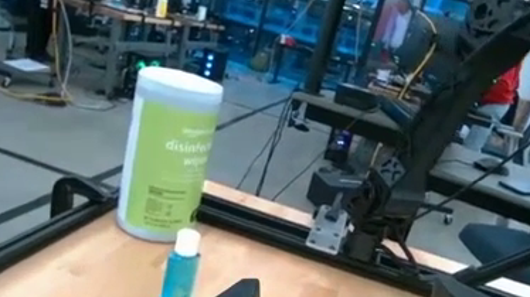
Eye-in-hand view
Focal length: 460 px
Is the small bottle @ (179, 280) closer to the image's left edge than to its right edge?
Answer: yes
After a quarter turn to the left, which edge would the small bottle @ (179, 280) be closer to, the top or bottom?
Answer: bottom
